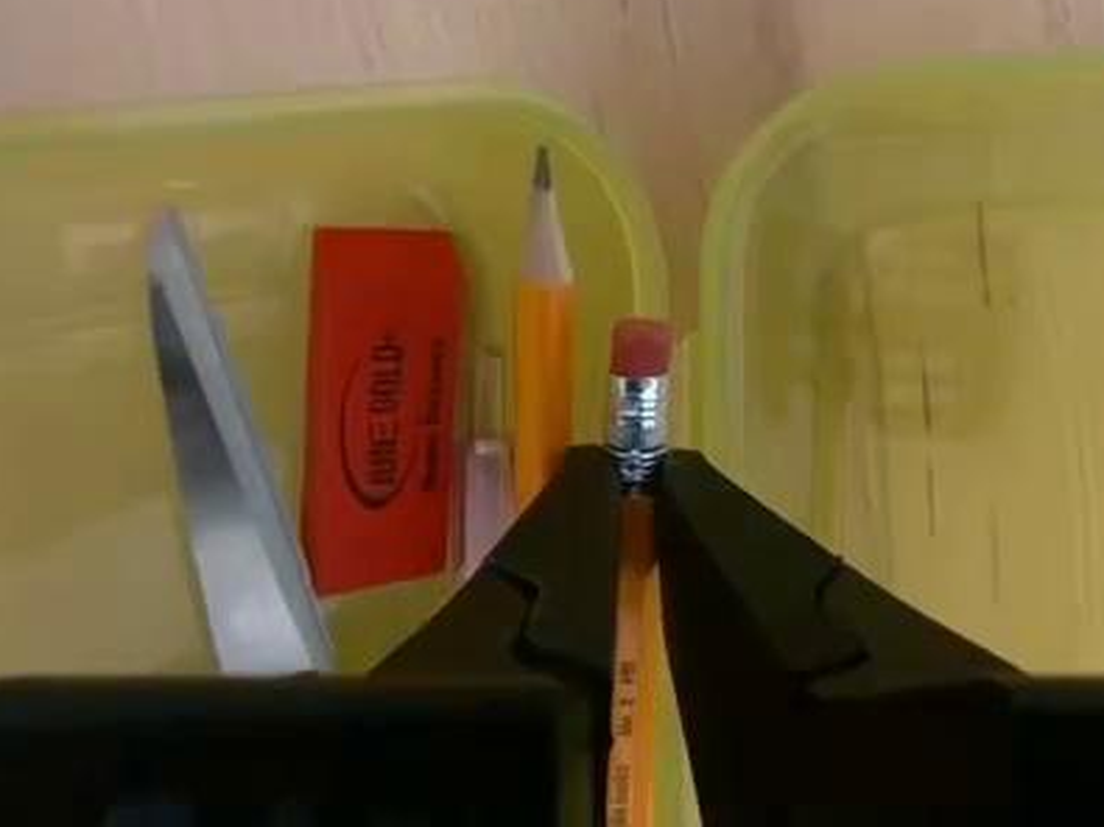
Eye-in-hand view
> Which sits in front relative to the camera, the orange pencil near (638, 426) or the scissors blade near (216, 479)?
The orange pencil.
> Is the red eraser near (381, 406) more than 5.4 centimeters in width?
No.
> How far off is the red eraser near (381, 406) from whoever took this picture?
5.2 inches.
